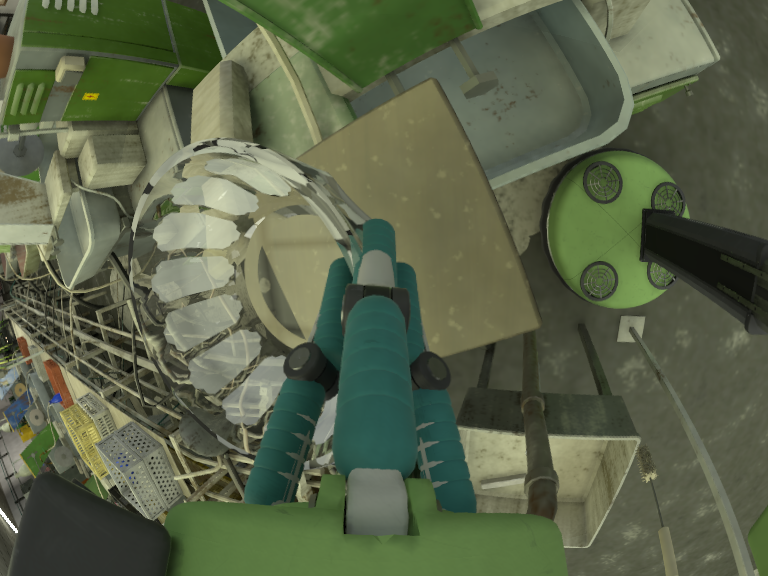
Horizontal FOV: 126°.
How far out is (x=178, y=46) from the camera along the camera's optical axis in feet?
2.678

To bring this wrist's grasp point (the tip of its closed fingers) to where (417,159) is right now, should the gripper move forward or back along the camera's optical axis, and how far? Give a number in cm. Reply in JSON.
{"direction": "forward", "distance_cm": 10.5}

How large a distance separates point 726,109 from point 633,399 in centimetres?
134.4

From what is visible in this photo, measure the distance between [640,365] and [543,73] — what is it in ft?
4.385

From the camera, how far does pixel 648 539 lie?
53.90 inches

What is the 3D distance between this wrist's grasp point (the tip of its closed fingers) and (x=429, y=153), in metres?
0.140

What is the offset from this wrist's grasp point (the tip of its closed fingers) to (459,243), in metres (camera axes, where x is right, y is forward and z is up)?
(0.058, 0.112, 0.027)

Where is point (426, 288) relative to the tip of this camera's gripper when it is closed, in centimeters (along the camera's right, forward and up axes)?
(3.6, 13.0, -0.5)

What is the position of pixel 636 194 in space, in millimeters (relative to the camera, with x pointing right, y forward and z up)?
(802, 877, 297)

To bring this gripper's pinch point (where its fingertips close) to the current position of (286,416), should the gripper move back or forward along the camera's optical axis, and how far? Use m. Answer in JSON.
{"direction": "back", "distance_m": 0.041}

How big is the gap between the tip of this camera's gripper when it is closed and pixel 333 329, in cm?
3.0

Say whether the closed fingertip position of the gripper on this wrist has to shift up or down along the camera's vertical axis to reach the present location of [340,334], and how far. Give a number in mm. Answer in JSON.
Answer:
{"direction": "down", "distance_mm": 19}

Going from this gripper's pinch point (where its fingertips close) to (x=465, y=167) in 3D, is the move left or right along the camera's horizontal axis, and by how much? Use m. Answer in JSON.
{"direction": "right", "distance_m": 0.060}

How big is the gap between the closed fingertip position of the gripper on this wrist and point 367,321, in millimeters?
60

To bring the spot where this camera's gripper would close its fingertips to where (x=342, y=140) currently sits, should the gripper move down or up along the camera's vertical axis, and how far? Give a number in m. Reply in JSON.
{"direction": "up", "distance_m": 0.110}

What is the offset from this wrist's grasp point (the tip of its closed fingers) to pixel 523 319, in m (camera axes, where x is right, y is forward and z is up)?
(0.106, 0.109, -0.027)

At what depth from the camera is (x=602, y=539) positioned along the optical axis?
4.899 ft

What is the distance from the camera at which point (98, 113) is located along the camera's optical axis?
755mm

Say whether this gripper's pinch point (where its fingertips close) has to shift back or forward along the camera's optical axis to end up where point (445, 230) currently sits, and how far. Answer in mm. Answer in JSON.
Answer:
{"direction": "forward", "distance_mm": 113}

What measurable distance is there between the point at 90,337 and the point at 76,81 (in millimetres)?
2486
